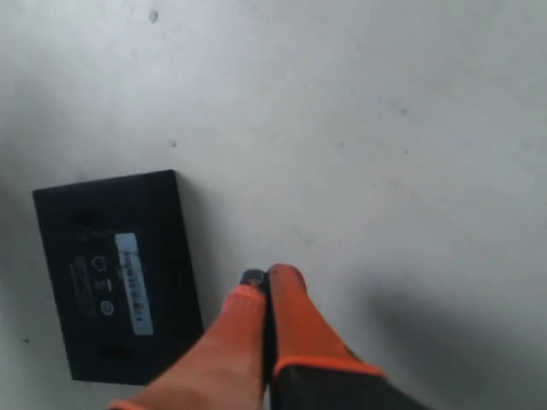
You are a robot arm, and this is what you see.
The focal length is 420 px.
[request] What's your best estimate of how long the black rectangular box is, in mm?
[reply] Best guess, 80 millimeters.
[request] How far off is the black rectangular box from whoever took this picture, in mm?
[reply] About 160 millimeters.
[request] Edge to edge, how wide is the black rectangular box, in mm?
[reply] I'd say 56 millimeters.
